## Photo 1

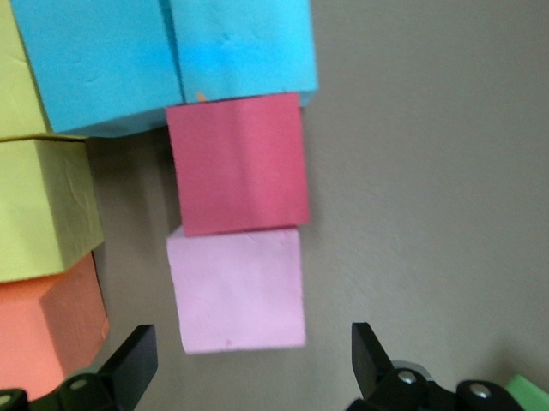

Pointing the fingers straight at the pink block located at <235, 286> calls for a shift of 0.9 centimeters left and 2.0 centimeters up.
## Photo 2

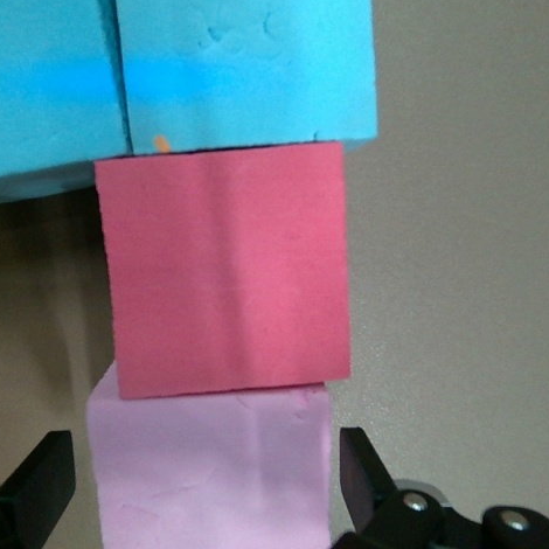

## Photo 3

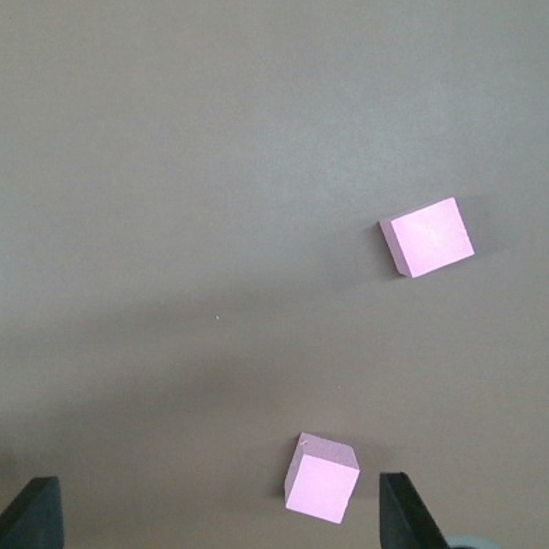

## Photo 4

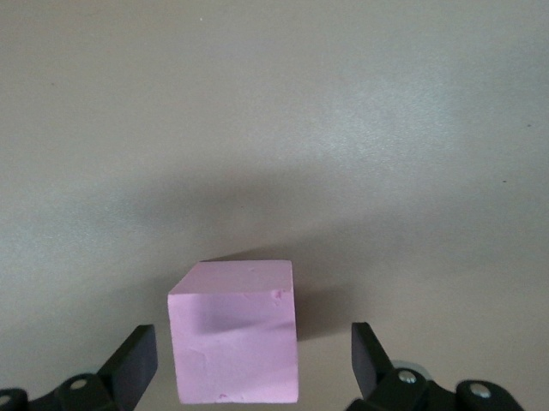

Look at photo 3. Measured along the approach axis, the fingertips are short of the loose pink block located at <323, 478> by 35.9 centimeters.
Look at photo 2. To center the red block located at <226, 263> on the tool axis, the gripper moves 0.8 centimeters right and 6.7 centimeters up.
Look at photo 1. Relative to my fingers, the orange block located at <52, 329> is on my left.
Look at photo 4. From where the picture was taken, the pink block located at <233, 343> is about 16.8 centimeters away.
